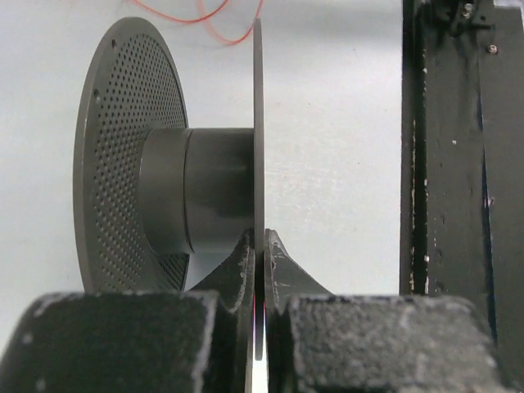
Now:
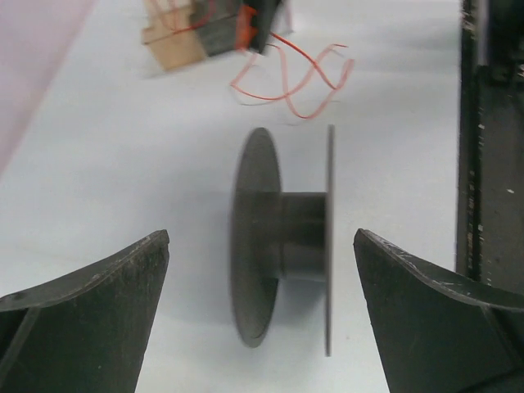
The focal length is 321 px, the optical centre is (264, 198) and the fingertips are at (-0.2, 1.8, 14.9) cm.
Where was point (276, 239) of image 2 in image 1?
[176, 197]
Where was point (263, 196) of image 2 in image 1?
[155, 132]
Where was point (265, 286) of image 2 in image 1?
[168, 266]
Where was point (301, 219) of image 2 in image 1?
[215, 165]
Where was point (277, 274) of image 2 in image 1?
[184, 247]
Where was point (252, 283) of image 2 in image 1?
[143, 263]
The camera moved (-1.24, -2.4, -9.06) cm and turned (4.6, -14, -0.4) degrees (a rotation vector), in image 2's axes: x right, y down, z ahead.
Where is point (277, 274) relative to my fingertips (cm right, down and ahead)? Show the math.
Same point in image 1: (184, 247)
Lens distortion: small
With the camera's turn undone = (184, 247) rotated by (-4.6, 14, 0.4) degrees = (263, 272)
Parallax in x = 263 - 277 = -14 px
Pixels from centre = 263 - 264 = -1 px
Depth = (focal length · move right - pixels from centre · move ahead) / parallax = (321 · (-1.24) - (-1) · (-9.06)) / (-14) = (-398.04 - 9.06) / (-14) = -407.1 / (-14) = 29.1 cm
Right of the camera = (x - centre x) · depth / focal length = (277 - 264) · 29.1 / 321 = 1.2 cm
Down from the camera = (y - centre y) · depth / focal length = (274 - 198) · 29.1 / 321 = 6.9 cm
Offset = (right, down, depth) - fingertips = (1.2, 6.9, 29.1) - (-0.2, 1.8, 14.9) = (1.4, 5.1, 14.2) cm
Is that point where the fingertips would close? no
